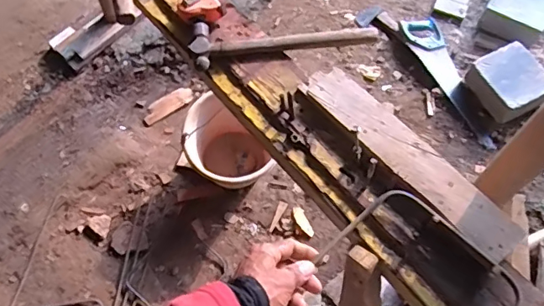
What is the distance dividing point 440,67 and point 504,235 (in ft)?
4.388

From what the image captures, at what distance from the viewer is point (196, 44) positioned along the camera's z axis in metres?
0.729

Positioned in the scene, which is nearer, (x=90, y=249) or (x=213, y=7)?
(x=213, y=7)

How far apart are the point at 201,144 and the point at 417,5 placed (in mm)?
1057

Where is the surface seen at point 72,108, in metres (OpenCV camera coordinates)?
(-0.703, -0.155, 1.728)

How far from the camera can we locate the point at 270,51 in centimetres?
74.6

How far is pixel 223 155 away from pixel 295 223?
320 mm

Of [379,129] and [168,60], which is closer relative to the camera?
[379,129]

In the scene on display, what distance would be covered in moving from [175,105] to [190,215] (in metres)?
0.418

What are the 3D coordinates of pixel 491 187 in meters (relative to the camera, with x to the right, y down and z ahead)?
(0.306, 0.048, 0.682)

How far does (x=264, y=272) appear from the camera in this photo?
0.497 m

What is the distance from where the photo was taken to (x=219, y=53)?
2.403 ft

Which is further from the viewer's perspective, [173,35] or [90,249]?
[90,249]

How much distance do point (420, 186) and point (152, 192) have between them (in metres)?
1.108

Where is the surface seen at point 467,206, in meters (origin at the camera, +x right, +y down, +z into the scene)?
(0.235, 0.064, 0.589)

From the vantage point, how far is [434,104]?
5.679 ft

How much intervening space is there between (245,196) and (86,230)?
50.4cm

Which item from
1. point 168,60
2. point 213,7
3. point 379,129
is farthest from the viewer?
point 168,60

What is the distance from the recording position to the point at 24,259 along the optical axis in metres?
1.478

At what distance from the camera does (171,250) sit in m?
1.473

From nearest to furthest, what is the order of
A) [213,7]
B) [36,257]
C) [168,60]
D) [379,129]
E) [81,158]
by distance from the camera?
[379,129] < [213,7] < [36,257] < [81,158] < [168,60]

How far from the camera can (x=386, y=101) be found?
173.9cm

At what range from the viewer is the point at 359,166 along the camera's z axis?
635 millimetres
